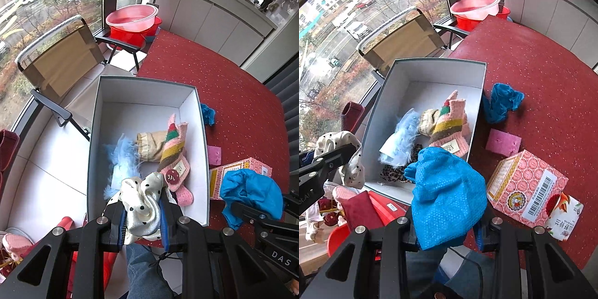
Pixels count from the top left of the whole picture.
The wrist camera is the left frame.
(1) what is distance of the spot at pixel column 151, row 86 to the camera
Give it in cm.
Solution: It's about 27.5 centimetres away.
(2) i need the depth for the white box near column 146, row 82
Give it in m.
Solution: Roughly 0.262 metres from the viewpoint.
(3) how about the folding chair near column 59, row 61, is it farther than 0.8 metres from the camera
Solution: no
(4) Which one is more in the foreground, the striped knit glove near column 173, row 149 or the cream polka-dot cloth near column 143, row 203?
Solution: It looks like the cream polka-dot cloth is nearer.
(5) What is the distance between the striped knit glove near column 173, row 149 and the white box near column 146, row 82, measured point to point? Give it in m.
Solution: About 0.137 metres, straight-line.
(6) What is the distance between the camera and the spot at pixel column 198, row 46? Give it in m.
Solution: It's about 0.475 metres away.
